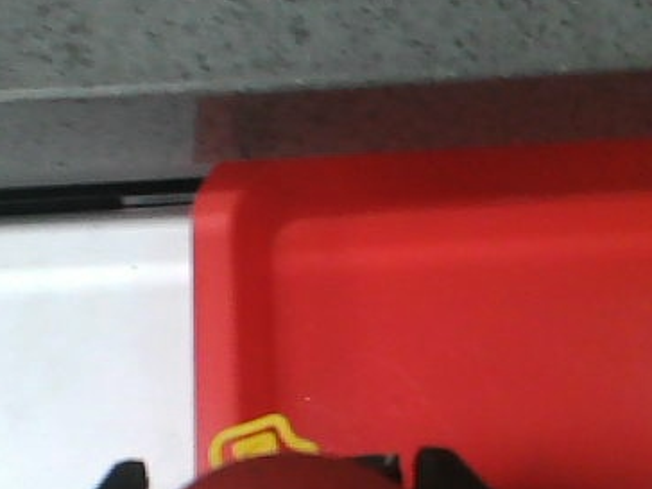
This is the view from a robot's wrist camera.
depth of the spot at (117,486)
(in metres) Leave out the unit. 0.103
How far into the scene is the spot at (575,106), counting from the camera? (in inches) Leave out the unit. 9.6
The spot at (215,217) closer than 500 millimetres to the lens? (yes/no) yes
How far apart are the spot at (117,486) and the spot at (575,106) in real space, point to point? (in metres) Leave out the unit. 0.180
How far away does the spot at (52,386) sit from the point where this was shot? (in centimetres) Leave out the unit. 28.6
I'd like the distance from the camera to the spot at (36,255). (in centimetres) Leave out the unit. 30.4
